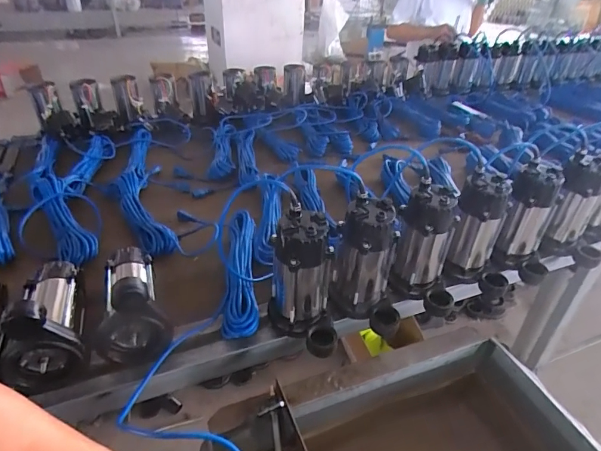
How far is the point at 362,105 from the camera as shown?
61.89 inches

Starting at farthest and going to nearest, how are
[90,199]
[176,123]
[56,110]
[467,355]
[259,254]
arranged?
1. [176,123]
2. [56,110]
3. [90,199]
4. [259,254]
5. [467,355]

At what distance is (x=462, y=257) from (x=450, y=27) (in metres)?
1.325

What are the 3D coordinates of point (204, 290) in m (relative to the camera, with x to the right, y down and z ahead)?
(-0.207, 0.142, 0.884)

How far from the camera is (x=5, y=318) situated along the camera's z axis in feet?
1.919

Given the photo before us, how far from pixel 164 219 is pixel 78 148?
1.555 feet

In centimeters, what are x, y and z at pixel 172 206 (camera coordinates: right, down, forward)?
(-33.9, -5.1, 108.2)

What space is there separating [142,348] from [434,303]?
0.551m

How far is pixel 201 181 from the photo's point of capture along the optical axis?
125.8 cm

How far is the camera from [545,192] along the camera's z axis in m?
0.835

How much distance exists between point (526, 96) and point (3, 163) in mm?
2042

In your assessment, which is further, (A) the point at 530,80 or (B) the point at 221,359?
(A) the point at 530,80

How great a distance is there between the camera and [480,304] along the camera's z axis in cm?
181.8

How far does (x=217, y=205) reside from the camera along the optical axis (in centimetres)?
104.3

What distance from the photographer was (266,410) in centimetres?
62.8

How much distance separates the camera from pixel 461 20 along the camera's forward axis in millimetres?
1780

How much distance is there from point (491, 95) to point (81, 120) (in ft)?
5.142

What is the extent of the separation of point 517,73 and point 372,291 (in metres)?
1.607

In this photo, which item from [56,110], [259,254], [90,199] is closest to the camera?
[259,254]

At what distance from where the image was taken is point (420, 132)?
149.6 cm

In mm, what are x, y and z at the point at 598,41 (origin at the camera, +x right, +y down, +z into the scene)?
(1388, -856, 1897)

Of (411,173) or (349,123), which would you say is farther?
(349,123)

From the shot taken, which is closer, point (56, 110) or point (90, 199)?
point (90, 199)
